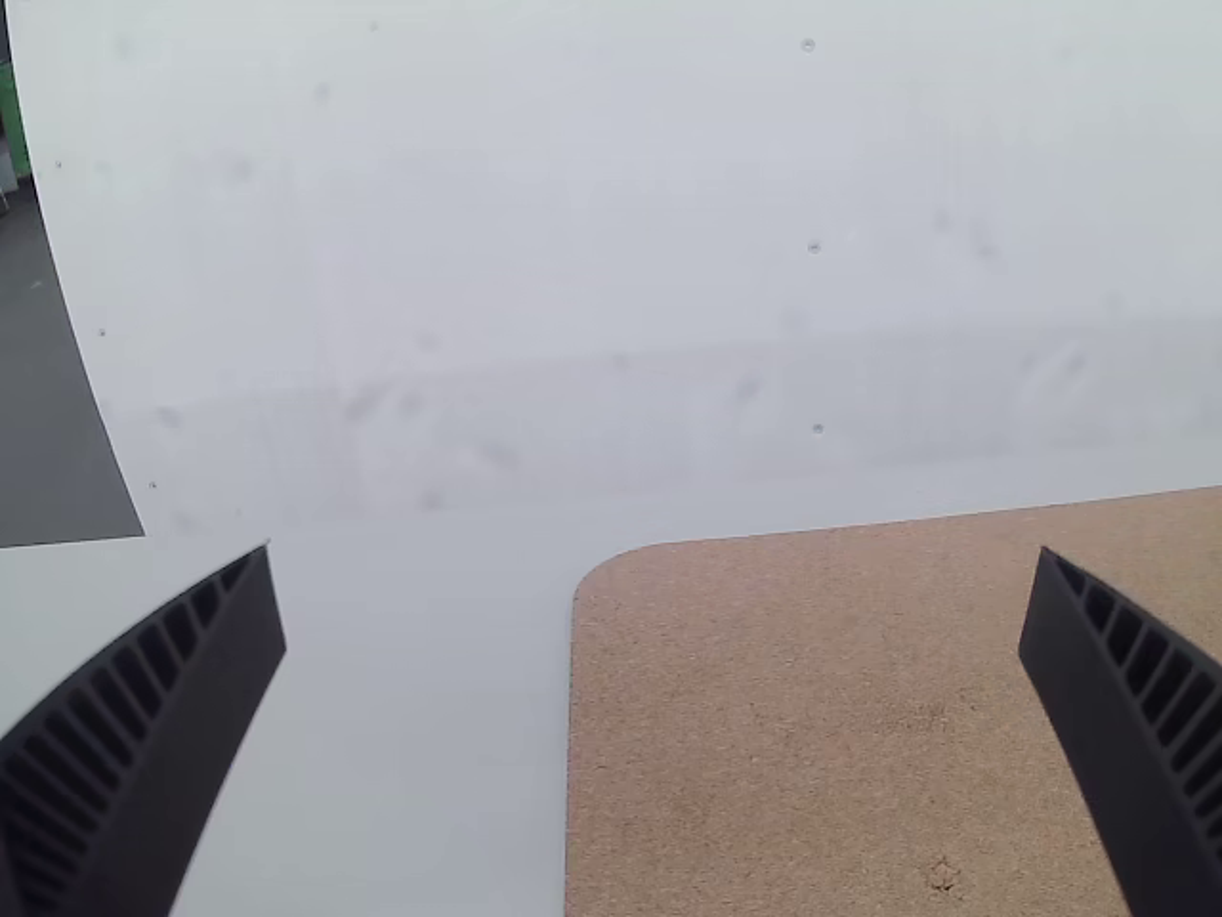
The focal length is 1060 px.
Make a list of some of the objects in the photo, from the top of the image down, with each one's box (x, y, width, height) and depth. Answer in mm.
white panel: [10, 0, 1212, 533], 697 mm
white panel: [0, 443, 1222, 474], 375 mm
brown cork board: [567, 489, 655, 428], 368 mm

